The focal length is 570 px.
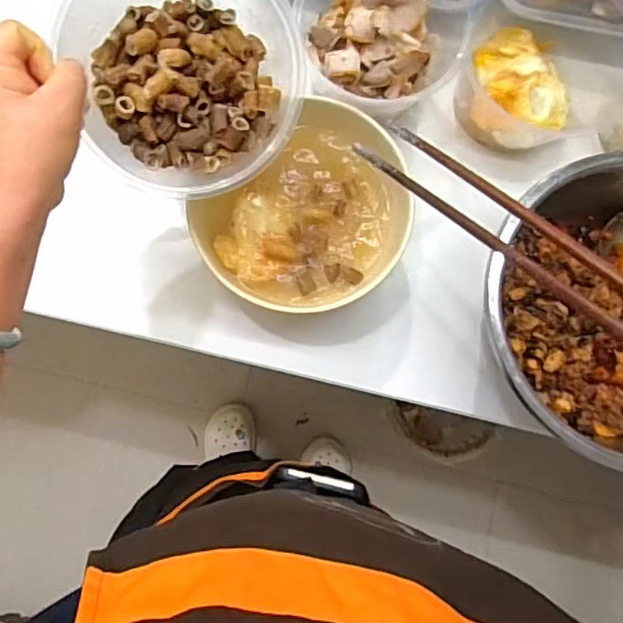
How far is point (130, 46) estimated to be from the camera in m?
0.391

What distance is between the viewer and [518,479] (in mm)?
1356

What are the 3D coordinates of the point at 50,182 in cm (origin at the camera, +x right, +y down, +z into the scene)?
(-15.9, -7.8, 32.7)

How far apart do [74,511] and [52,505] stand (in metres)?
0.053

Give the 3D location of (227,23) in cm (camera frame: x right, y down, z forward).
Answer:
(-6.4, -21.7, 40.8)

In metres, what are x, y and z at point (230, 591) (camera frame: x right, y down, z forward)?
(-0.035, 0.115, 0.246)

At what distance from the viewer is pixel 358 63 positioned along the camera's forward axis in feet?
1.888

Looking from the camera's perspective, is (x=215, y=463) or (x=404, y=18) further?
(x=215, y=463)

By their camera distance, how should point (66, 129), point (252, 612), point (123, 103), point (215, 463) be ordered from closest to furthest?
1. point (252, 612)
2. point (66, 129)
3. point (123, 103)
4. point (215, 463)

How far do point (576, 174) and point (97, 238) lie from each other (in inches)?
17.66

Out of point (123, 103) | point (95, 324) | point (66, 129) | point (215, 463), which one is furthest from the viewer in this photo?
point (215, 463)

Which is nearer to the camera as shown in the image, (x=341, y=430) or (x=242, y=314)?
(x=242, y=314)

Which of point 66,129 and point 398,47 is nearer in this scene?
point 66,129

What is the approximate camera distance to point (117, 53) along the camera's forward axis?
0.393 m

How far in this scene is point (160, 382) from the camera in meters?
1.385

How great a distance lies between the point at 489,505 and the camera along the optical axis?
1.402 meters

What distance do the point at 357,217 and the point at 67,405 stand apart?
104.3cm

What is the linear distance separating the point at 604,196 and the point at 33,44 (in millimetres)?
541

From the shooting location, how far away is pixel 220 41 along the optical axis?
1.342ft

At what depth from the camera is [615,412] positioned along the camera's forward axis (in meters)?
0.586

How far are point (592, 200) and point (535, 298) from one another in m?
0.120

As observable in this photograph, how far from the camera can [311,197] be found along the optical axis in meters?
0.569

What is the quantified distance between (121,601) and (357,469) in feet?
3.879
